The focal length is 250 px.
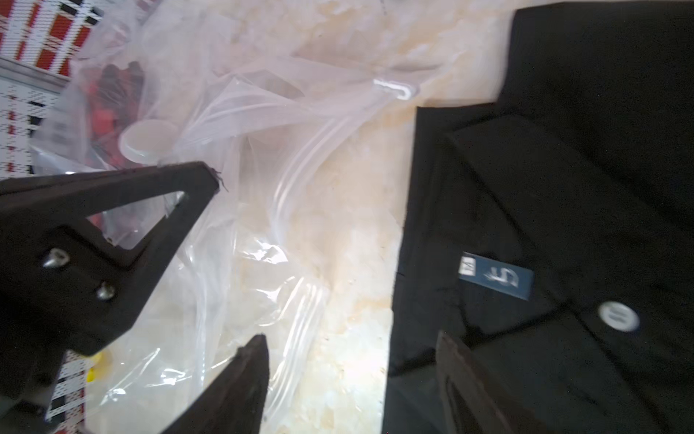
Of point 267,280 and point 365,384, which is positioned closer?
point 365,384

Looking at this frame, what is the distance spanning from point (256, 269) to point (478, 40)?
0.938 ft

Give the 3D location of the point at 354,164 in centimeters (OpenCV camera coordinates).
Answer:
(0.7, -4.5, 22.3)

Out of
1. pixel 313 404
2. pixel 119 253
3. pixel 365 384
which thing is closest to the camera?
pixel 119 253

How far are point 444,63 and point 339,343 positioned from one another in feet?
0.770

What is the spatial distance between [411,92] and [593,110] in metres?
0.113

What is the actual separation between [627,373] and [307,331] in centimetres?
21.9

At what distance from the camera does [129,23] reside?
0.492 meters

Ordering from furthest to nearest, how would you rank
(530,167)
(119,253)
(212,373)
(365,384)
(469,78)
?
(212,373) > (365,384) > (469,78) > (530,167) > (119,253)

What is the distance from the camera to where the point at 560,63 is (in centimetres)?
14.0

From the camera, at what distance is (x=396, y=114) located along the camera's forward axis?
0.672 feet

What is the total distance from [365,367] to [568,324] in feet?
0.477

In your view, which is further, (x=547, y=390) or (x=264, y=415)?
(x=264, y=415)

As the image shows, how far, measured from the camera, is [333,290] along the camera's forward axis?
0.755ft

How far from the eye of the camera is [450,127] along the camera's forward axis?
179 millimetres

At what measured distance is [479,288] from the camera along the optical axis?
0.161 meters

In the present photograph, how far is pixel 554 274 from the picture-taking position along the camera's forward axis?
0.467ft

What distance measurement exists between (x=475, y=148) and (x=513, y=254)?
0.224ft

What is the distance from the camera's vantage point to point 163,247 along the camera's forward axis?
128 mm

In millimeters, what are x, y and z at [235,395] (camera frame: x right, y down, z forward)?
(-34, 50, 75)

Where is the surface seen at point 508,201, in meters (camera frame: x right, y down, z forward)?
(0.101, -0.009, 0.153)

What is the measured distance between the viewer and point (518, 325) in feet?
0.490

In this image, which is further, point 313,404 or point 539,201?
point 313,404
